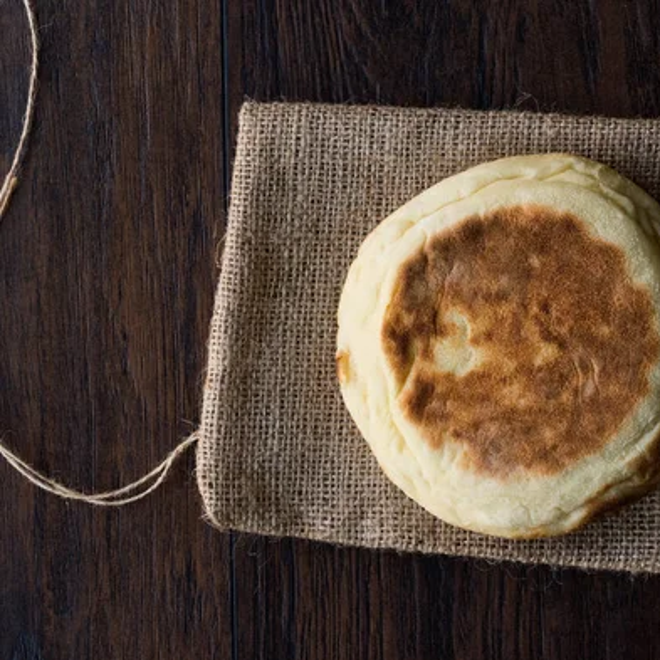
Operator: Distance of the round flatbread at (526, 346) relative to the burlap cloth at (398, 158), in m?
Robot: About 0.099 m
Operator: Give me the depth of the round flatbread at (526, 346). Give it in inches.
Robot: About 22.6 in
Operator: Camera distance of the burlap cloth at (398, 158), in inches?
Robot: About 24.1 in
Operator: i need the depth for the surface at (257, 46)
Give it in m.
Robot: About 0.631 m
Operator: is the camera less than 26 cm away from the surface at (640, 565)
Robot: No
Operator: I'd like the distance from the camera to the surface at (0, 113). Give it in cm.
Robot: About 63.8 cm
